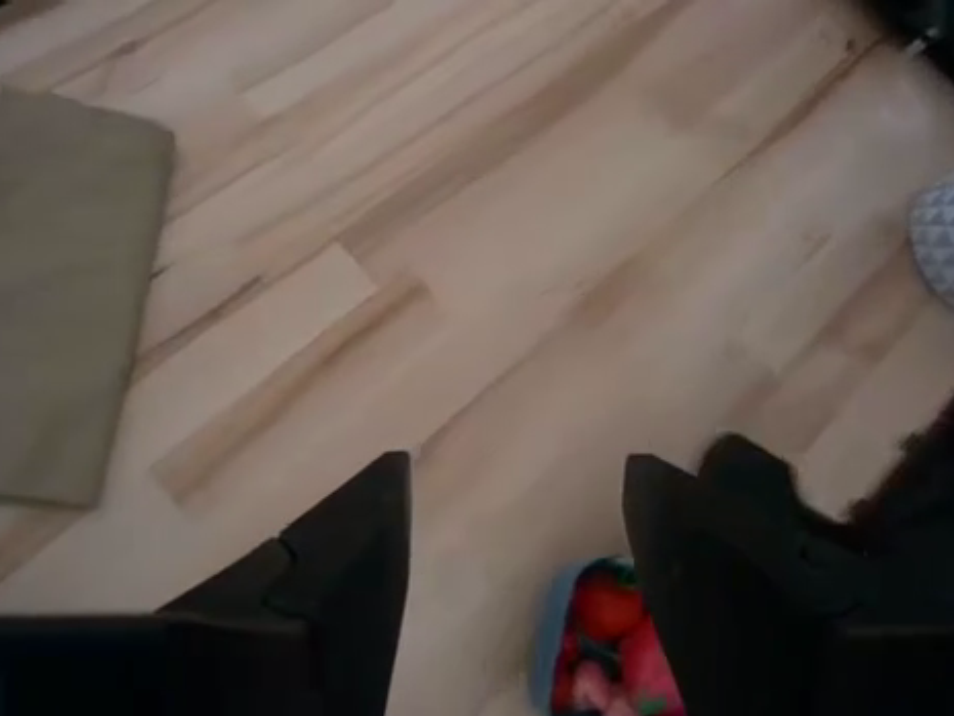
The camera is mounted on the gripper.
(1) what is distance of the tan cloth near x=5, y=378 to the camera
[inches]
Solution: about 14.2 in
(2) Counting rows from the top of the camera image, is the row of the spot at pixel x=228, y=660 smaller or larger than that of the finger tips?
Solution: larger
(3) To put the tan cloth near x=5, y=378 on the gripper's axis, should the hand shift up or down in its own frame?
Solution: down
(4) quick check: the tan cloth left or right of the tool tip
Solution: left
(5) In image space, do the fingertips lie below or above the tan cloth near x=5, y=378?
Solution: below
